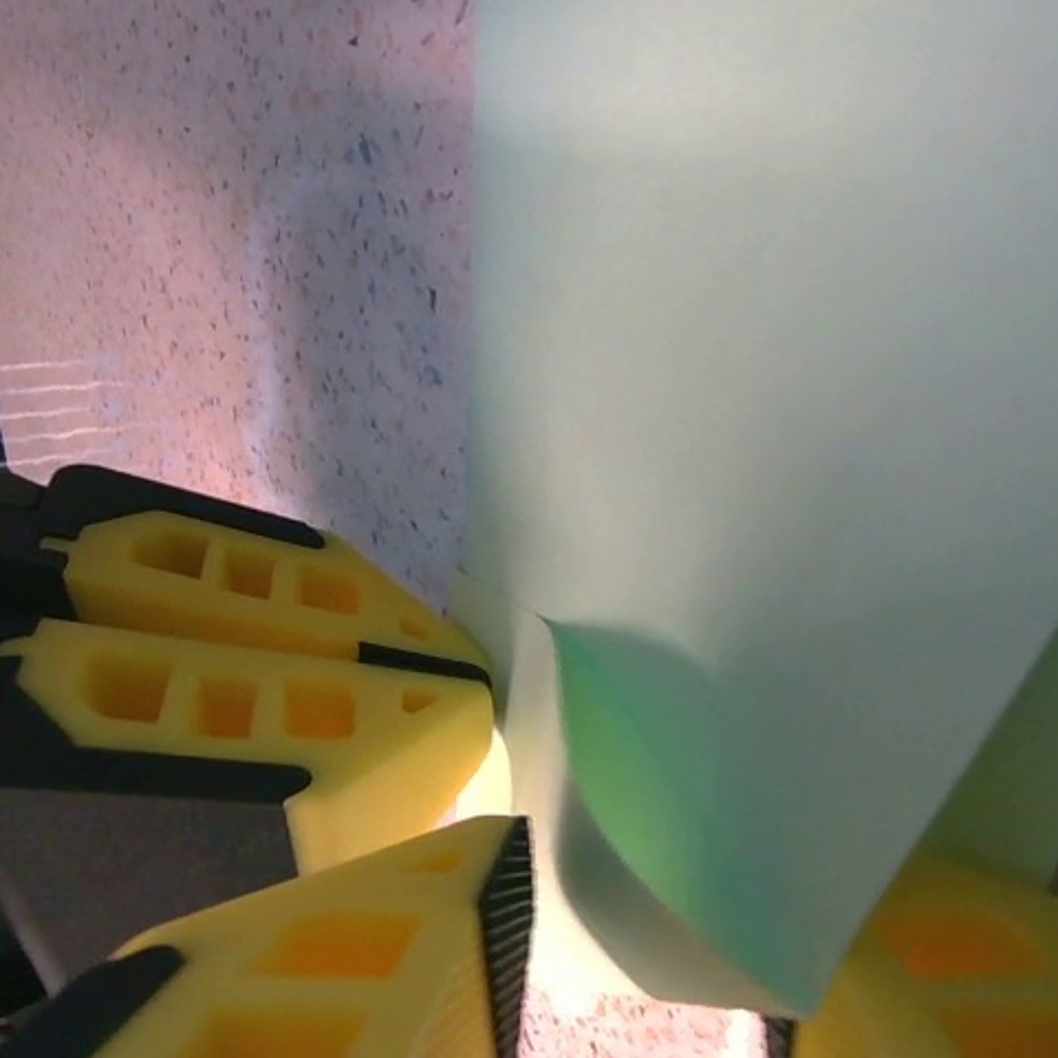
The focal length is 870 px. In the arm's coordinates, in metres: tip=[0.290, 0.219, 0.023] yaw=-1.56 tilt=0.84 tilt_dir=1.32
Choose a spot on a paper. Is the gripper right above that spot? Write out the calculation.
Paper: pixel (860, 296)
Going straight down, the gripper lands at: (663, 844)
Gap right in the image ~ 0.014 m
Gap up in the image ~ 0.058 m
Image right, in the arm's axes = (cos(yaw), sin(yaw)) = (cos(-1.56), sin(-1.56)) = (0.011, -1.000)
Image up, in the arm's axes = (-sin(yaw), cos(yaw)) = (1.000, 0.011)
Move = gap right * image right + gap up * image up = 0.014 * (0.011, -1.000) + 0.058 * (1.000, 0.011) = (0.058, -0.013) m
Goal = tip + move = (0.290, 0.219) + (0.058, -0.013) = (0.348, 0.206) m
Length of the move = sqrt(0.058**2 + (-0.013)**2) = 0.059 m
Lined up (within 0.02 m)? 0.059 >= 0.02, so no
